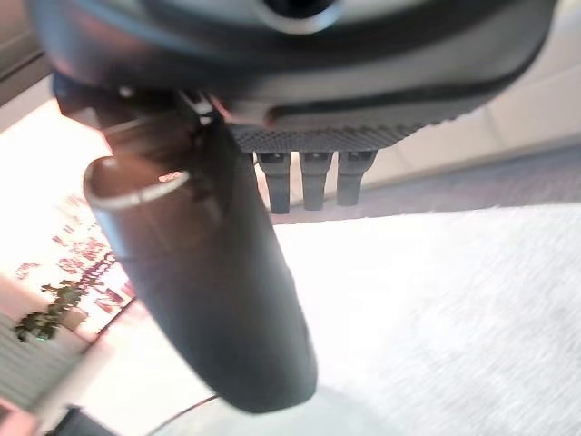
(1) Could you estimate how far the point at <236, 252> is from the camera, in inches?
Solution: 2.4 inches
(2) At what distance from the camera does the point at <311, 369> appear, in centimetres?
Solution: 9.2 centimetres
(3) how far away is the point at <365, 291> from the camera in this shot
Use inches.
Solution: 30.0 inches
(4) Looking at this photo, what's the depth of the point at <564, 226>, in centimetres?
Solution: 50.5 centimetres
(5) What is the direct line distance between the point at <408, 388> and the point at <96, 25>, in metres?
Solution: 0.612 metres
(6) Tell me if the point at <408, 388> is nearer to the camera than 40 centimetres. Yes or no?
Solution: no
